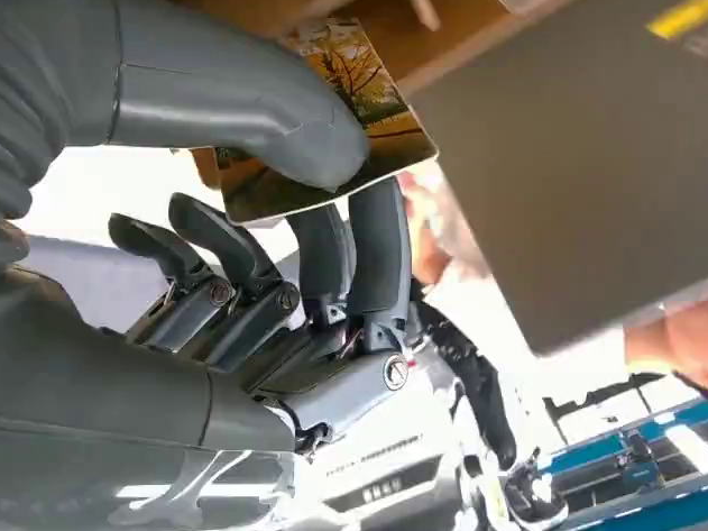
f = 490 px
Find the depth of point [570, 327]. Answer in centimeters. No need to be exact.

24 cm

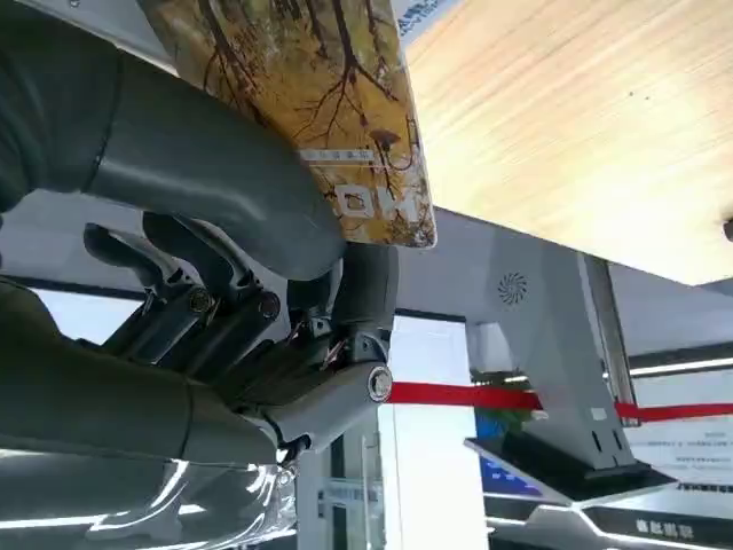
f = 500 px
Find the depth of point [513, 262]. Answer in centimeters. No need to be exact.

146 cm

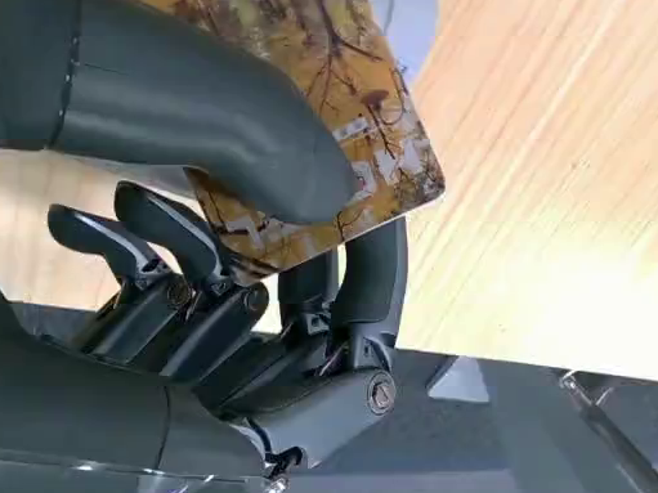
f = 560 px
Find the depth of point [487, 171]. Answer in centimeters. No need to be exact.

24 cm

